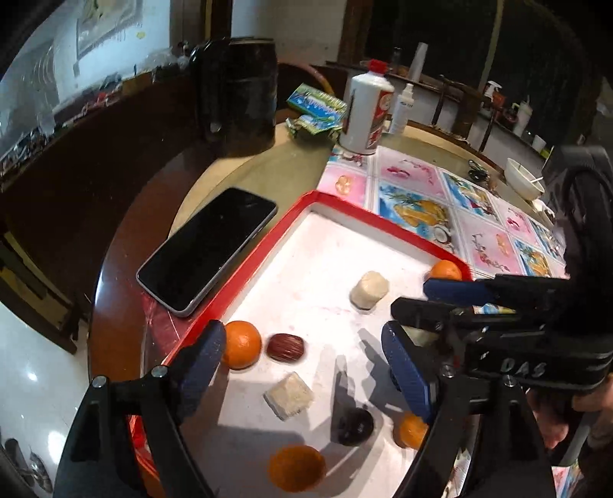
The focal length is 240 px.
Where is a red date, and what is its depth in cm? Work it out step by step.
Position in the image: (286, 347)
Edge pixels: (265, 347), (305, 349)
Size in pixels = √((305 − 265)² + (349 − 347)²) = 40 px
Real size ≈ 2.9 cm
Depth = focal length × real size ÷ size in pixels = 240 × 2.9 ÷ 40 = 17.4 cm
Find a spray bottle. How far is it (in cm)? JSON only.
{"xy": [402, 109], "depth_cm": 49.8}
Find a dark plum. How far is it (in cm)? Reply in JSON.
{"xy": [356, 425], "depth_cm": 12.3}
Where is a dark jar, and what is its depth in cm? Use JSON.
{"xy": [238, 96], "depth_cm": 32.5}
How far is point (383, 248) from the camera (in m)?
0.249
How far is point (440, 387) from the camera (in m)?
0.064
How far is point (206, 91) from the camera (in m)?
0.278
